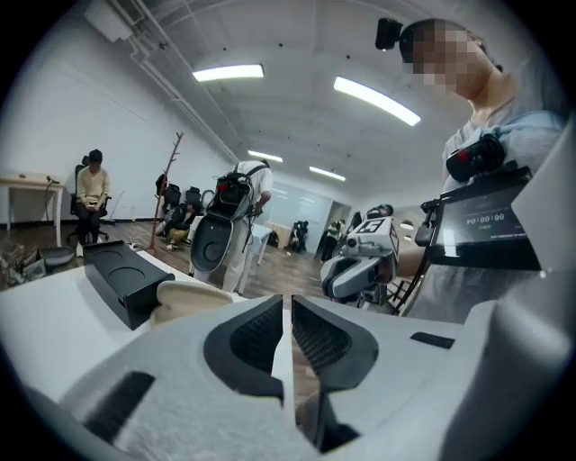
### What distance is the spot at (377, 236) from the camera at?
I'd say 20.1 centimetres.

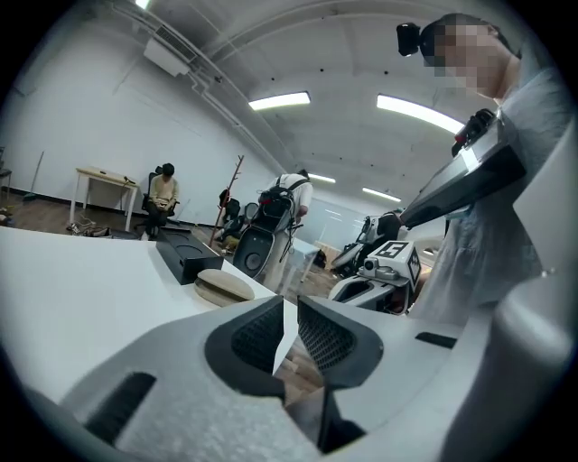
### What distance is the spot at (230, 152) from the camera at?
I'd say 321.6 centimetres.

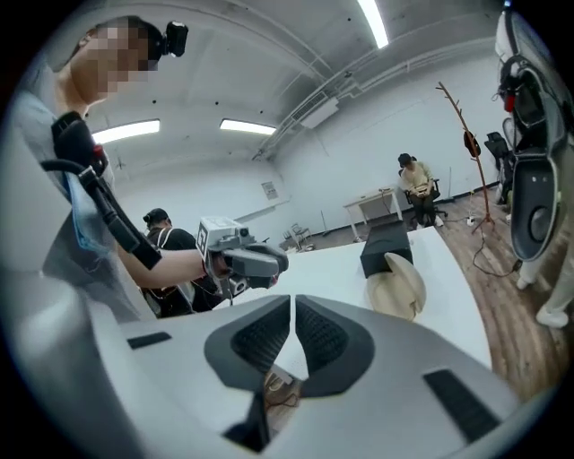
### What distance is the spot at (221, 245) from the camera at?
I'd say 22.2 centimetres.

